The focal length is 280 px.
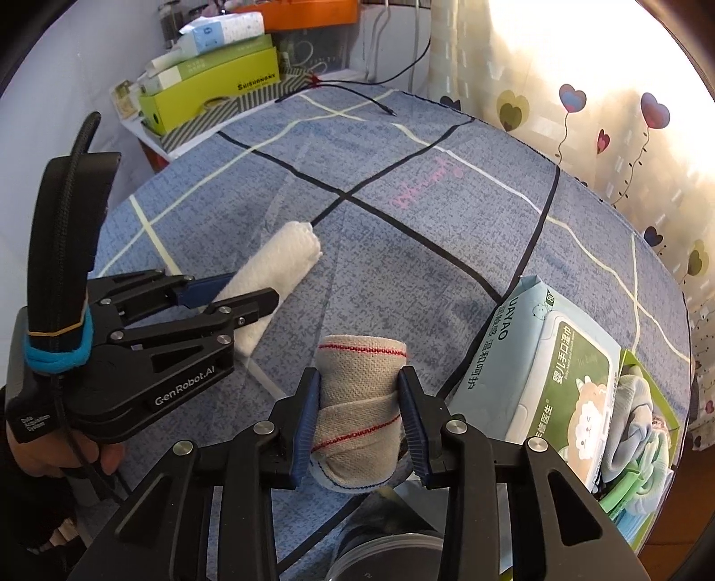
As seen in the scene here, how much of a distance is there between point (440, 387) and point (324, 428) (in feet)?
0.297

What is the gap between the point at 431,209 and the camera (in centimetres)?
23.7

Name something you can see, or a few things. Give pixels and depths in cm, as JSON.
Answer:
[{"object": "bandage roll", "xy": [359, 410], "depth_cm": 10.7}, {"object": "wipes pack", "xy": [549, 371], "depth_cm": 10.4}]

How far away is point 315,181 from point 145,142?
497 mm

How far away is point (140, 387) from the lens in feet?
0.243

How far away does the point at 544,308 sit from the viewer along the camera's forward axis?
13.1 centimetres

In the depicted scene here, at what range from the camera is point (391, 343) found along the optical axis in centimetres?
11.9

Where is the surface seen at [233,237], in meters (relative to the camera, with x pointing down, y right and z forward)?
(-0.059, -0.109, 0.222)

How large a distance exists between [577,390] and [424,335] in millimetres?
107

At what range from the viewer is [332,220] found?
0.226m

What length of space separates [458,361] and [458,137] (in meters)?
0.307

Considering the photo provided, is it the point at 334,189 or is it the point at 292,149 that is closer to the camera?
the point at 334,189

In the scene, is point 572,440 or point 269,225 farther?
point 269,225

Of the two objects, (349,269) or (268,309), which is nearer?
(268,309)

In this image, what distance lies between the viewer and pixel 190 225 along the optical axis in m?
0.229

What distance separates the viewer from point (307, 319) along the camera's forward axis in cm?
18.6

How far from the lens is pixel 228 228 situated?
8.95 inches

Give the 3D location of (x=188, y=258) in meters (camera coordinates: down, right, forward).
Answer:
(-0.041, -0.151, 0.212)
